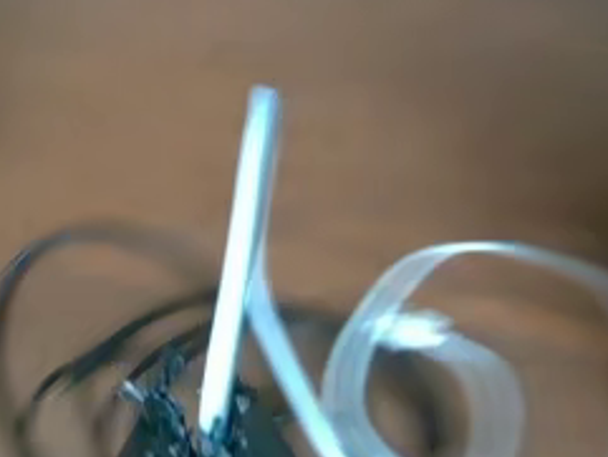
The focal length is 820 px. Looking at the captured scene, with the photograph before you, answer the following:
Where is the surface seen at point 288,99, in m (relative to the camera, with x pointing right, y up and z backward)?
(-0.009, 0.069, -0.439)

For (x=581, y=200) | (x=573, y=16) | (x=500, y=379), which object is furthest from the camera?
(x=573, y=16)

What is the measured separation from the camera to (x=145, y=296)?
1.337 feet

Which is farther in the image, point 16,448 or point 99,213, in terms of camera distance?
point 99,213

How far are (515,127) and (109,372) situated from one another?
23.5cm

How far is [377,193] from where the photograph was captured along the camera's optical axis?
419 mm

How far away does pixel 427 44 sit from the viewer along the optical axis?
44.5 centimetres

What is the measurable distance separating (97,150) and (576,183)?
24.4 cm

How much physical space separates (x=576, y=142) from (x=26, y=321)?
11.32 inches

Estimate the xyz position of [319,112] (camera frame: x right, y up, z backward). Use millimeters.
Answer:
(7, 62, -435)

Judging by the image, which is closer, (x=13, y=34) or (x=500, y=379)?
(x=500, y=379)

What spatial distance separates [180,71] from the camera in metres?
0.449

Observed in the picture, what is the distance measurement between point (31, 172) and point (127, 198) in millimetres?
59

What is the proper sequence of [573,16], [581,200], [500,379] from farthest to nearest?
1. [573,16]
2. [581,200]
3. [500,379]

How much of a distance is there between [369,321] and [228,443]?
315 millimetres

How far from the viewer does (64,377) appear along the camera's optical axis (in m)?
0.396

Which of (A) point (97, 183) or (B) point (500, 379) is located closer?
(B) point (500, 379)

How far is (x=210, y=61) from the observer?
0.451 meters

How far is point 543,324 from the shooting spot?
0.393 metres

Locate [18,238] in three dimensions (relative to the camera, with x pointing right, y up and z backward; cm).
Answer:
(-15.2, -0.6, -42.1)

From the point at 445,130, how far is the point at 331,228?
0.078 m

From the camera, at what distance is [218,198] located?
0.422m

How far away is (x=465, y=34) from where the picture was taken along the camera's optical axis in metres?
0.445
